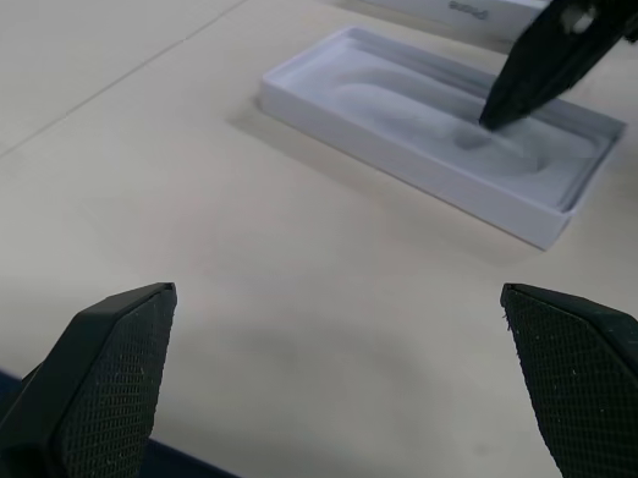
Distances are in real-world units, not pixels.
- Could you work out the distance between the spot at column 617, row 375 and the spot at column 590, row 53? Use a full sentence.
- The distance from the spot at column 617, row 375 to the spot at column 590, row 53 is 203 mm.
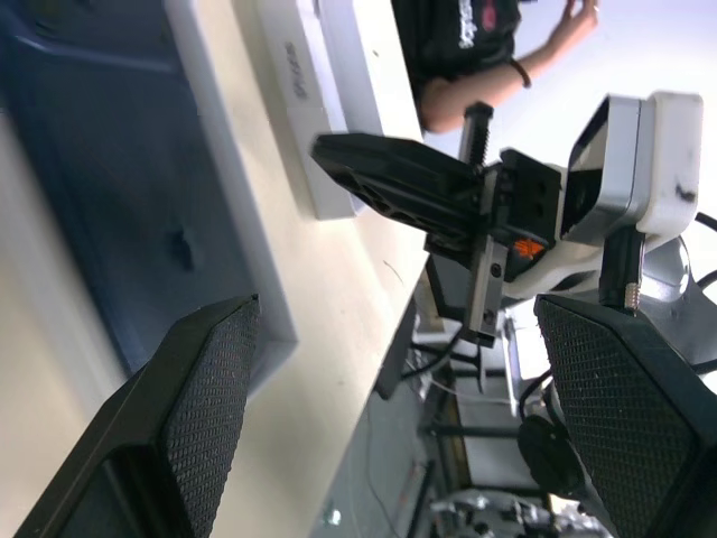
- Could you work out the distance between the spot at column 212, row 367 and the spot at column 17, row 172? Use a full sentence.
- The distance from the spot at column 212, row 367 to the spot at column 17, row 172 is 85 mm.
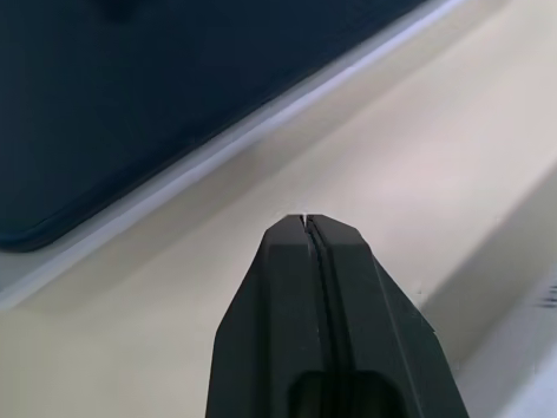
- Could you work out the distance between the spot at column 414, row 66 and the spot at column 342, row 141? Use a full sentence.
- The distance from the spot at column 414, row 66 to the spot at column 342, row 141 is 39 mm.
